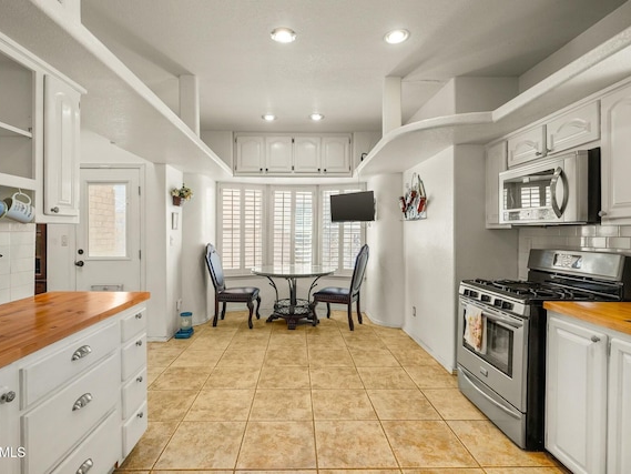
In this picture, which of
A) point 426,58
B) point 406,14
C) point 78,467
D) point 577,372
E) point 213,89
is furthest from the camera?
point 213,89

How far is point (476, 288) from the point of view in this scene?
2.58 metres

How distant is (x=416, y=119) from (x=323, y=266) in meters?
2.56

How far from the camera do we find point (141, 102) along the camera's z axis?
219cm

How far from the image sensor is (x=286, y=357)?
140 inches

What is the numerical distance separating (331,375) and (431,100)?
2.94 meters

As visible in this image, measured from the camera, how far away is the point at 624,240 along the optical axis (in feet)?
7.22

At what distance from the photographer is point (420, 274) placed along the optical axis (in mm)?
4035

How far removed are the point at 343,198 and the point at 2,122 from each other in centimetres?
400

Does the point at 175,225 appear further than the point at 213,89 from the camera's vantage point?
Yes

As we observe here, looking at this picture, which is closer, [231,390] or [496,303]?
[496,303]

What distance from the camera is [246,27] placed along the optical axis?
2.29 m

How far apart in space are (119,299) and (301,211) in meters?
3.92

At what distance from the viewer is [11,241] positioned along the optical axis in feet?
6.35

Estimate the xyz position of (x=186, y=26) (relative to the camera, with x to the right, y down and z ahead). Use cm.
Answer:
(-87, -143, 227)

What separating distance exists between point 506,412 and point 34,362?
2.54m

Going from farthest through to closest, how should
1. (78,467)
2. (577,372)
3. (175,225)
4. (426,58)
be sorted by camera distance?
(175,225)
(426,58)
(577,372)
(78,467)

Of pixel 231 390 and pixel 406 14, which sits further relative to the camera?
pixel 231 390

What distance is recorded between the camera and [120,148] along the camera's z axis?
11.3 ft

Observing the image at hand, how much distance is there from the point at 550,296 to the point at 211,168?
147 inches

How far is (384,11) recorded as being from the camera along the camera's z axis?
2141 millimetres

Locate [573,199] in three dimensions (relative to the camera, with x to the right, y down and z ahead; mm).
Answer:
(1552, -227, 2114)

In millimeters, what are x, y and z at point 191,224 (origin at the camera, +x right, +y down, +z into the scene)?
(-1706, -166, 4610)
